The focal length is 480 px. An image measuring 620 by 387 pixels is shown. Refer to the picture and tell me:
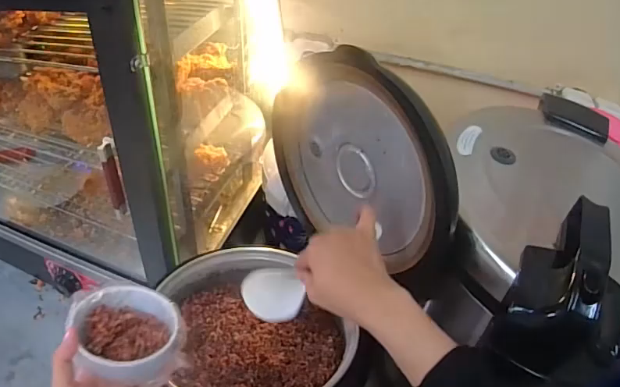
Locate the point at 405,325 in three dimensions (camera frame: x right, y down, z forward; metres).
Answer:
(0.082, 0.105, 0.381)

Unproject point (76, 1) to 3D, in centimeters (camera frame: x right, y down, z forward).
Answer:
(-19.0, -17.0, 35.5)

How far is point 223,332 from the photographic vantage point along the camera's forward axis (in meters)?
0.527

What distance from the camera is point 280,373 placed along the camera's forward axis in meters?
0.495

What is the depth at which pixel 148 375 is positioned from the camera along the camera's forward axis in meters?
0.360

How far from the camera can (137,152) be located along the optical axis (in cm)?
45.7

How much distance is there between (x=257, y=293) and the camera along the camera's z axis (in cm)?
51.2

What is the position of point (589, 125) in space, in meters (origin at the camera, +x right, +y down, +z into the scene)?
(0.410, -0.096, 0.604)

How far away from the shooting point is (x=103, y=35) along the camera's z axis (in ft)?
1.224

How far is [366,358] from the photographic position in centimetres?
48.7

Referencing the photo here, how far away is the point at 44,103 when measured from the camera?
596mm

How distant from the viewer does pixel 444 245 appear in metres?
0.440

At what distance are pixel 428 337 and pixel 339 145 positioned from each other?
240 millimetres
